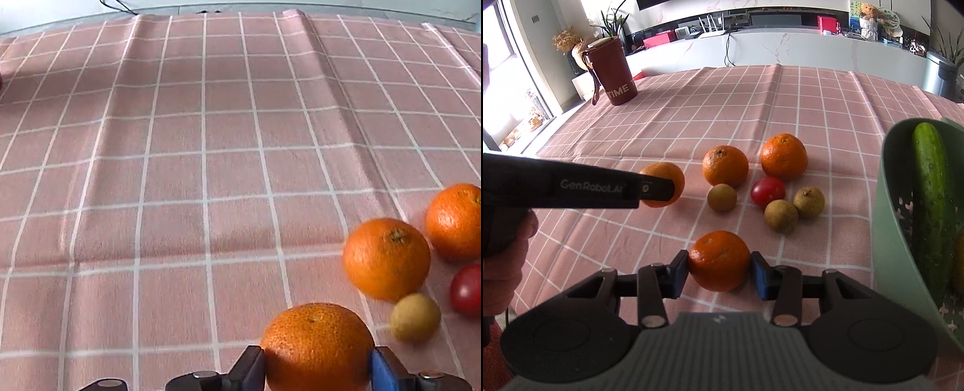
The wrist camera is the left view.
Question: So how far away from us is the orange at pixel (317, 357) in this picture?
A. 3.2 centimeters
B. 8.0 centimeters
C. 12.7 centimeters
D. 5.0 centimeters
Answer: C

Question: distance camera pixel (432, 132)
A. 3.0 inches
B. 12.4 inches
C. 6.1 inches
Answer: B

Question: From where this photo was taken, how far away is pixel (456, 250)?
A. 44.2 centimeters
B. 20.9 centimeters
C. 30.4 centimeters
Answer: B

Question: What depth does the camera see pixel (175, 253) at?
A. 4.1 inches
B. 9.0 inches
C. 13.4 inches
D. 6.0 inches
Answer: B

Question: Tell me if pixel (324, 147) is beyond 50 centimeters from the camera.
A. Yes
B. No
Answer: B

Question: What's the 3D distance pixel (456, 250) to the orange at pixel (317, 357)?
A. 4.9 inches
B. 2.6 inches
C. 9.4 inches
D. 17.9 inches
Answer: A

